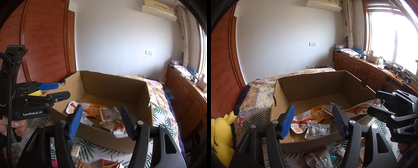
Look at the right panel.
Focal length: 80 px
* **the cardboard box @ [314, 84] z-depth:** 33 cm.
* **the spot at [289, 57] distance from viewpoint:** 173 cm.
* **the spot at [372, 72] distance to camera:** 106 cm.
* **the spot at [342, 150] observed depth:** 15 cm.
* **the spot at [286, 149] distance from lens:** 12 cm.
* **less depth (the spot at [306, 132] vs the spot at [290, 54]):** The spot at [306, 132].
